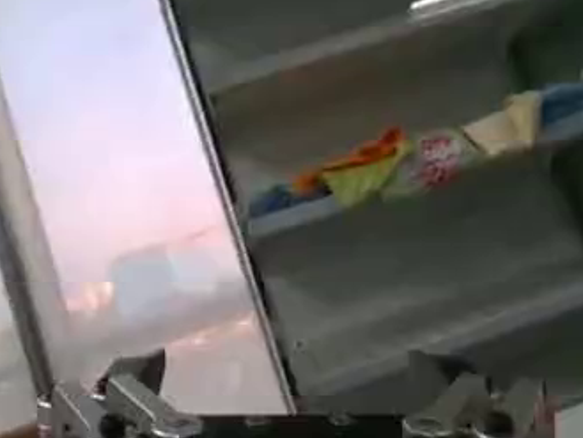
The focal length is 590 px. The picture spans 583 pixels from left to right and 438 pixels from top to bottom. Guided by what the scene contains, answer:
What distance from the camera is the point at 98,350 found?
177.4cm

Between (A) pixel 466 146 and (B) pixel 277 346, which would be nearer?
(B) pixel 277 346

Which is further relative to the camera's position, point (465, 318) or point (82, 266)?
point (82, 266)

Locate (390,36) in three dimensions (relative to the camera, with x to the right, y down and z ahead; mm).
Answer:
(222, -413, 1339)

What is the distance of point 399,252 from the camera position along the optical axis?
1.652 metres

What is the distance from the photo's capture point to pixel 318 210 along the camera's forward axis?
128.2cm

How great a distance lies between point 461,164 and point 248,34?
0.732m

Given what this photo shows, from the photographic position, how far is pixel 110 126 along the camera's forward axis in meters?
1.800

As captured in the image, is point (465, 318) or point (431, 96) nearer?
point (465, 318)

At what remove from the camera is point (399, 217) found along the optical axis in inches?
65.23

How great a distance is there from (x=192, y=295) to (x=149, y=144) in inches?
19.19

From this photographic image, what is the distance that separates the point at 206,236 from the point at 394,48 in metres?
0.783

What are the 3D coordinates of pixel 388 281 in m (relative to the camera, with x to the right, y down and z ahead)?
(0.267, 0.172, 1.644)

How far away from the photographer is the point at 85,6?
181.2cm

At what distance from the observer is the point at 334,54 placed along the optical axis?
1332 millimetres

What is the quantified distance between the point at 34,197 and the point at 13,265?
218 millimetres

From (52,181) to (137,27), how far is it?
55.5 centimetres

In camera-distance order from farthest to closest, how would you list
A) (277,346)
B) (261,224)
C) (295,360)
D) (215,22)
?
(215,22) → (295,360) → (261,224) → (277,346)

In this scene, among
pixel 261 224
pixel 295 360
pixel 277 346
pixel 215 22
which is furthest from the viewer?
pixel 215 22

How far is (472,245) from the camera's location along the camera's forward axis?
65.84 inches

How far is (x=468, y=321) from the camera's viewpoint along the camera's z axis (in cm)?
134.7

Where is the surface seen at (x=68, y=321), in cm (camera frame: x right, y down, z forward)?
(-69.4, 31.9, 176.9)

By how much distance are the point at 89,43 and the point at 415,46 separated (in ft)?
3.320
